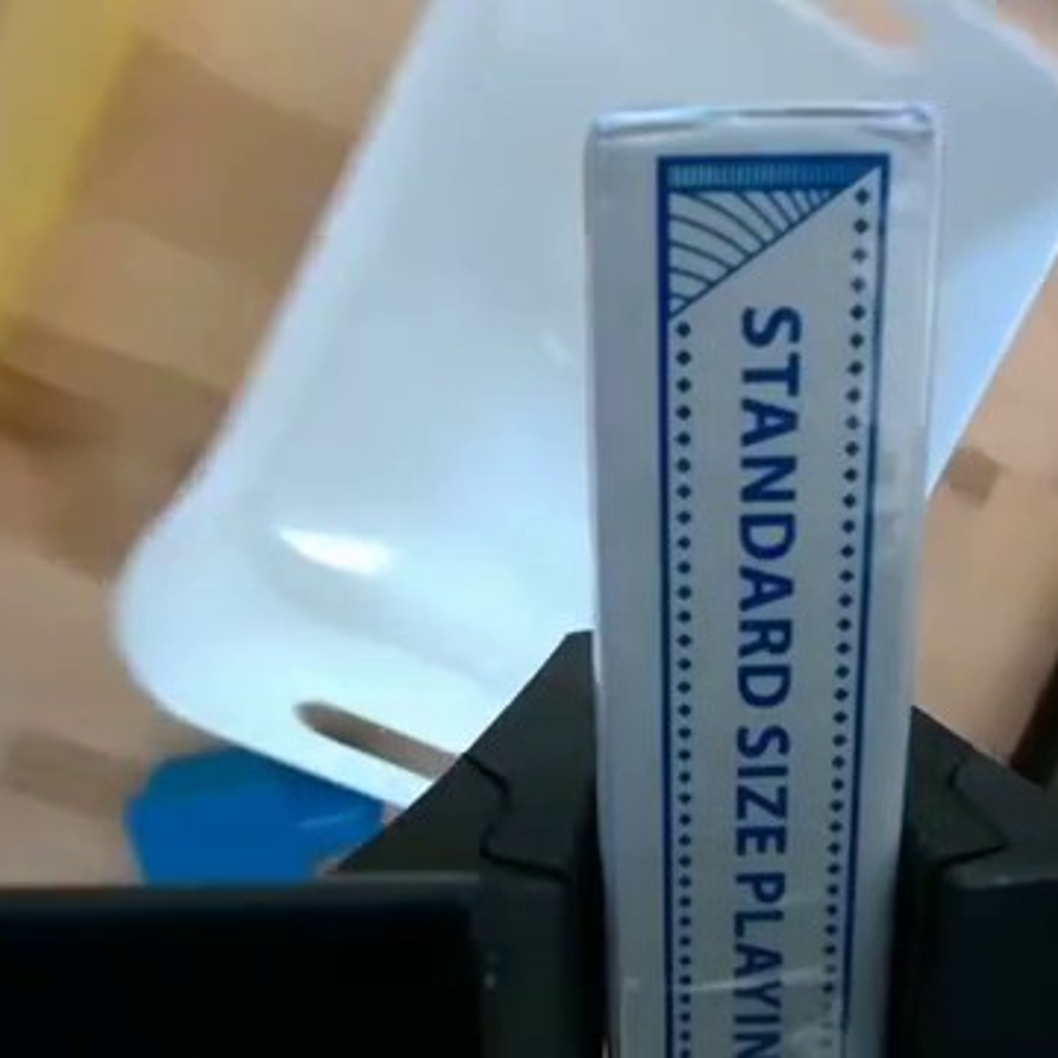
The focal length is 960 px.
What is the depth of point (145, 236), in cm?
24.3
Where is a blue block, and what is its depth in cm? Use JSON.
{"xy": [239, 821], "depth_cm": 24.7}
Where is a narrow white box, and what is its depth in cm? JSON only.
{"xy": [759, 207], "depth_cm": 5.2}
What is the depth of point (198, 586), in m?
0.257
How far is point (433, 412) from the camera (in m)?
0.260
